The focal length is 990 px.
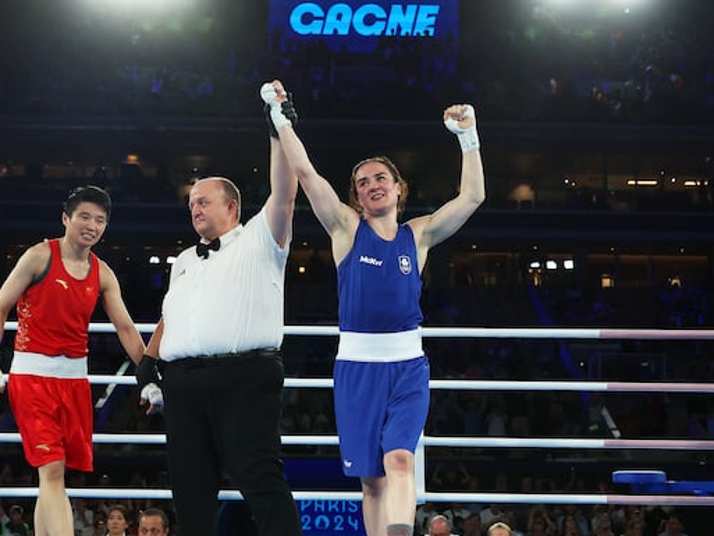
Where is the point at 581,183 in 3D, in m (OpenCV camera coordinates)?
(4.97, -1.88, 22.46)

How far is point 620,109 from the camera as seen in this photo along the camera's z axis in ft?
61.7

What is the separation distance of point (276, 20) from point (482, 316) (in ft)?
21.8

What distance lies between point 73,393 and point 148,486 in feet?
25.9

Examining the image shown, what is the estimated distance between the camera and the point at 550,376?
14.6m

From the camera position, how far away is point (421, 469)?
3.94 meters

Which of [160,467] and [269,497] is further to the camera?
[160,467]

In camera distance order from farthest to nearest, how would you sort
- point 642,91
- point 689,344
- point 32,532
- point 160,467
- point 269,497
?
point 642,91 > point 689,344 > point 160,467 > point 32,532 > point 269,497

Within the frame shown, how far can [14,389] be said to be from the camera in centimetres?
317

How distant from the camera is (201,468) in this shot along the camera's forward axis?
9.83ft

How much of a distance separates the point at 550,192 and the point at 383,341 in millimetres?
19434

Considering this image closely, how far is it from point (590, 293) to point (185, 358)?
1537 centimetres

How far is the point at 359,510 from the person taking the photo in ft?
23.8

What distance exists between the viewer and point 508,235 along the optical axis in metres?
19.2

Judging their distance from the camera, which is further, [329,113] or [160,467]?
[329,113]

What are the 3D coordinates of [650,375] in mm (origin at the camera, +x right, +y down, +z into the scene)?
(4351, 1595, 14950)

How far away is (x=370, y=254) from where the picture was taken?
10.1ft

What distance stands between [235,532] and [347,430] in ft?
17.8

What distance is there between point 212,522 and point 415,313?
0.90 metres

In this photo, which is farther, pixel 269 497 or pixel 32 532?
pixel 32 532

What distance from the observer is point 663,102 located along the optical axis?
19019mm

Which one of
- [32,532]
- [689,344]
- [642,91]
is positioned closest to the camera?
[32,532]

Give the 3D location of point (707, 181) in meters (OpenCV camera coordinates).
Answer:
(7.28, -1.78, 21.12)
